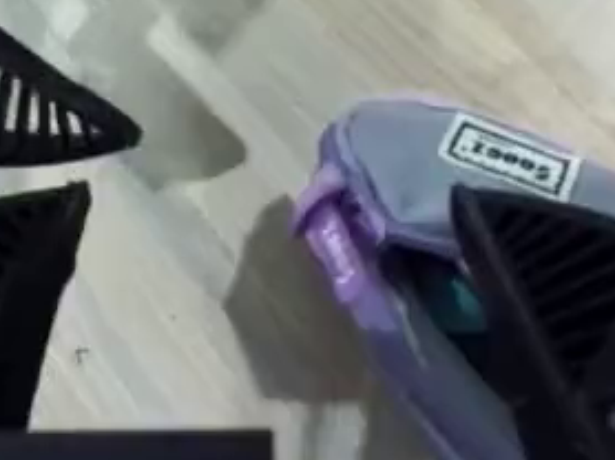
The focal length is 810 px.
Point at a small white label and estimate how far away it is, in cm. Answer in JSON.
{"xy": [481, 149], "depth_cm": 24.6}
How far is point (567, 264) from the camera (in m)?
0.14
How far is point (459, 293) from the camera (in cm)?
22.1
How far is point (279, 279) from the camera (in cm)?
32.3
